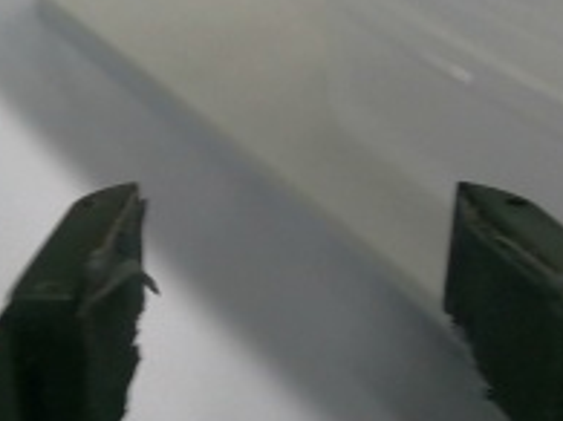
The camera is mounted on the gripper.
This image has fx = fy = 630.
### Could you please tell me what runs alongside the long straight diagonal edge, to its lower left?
A broad grey shadow

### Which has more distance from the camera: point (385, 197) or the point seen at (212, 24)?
The point seen at (212, 24).

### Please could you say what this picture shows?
A blurry close-up shows two dark, rough-edged gripper fingers at the sides, with a pale, straight-edged object and its shadow on a light surface.

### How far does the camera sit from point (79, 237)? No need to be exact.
3 inches.

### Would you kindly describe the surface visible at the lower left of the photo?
It is a smooth, plain, whitish-grey surface.

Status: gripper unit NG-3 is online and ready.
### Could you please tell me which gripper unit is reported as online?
NG-3

